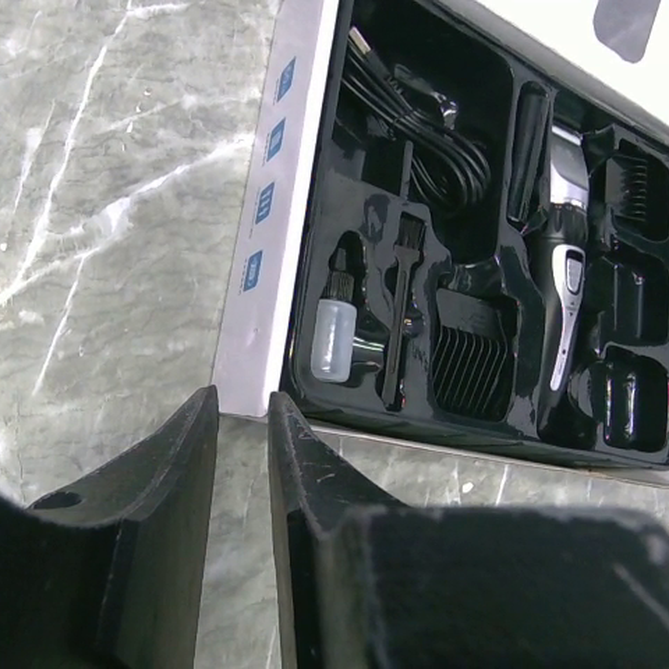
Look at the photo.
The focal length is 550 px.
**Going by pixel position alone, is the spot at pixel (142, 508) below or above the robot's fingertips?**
Below.

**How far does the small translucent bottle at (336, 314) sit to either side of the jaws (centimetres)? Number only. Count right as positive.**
3.3

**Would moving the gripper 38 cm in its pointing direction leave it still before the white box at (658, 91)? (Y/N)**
N.

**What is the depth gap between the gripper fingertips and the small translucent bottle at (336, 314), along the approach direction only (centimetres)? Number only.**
6.2

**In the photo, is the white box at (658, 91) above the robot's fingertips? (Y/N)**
Y.

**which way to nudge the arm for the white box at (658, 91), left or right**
right

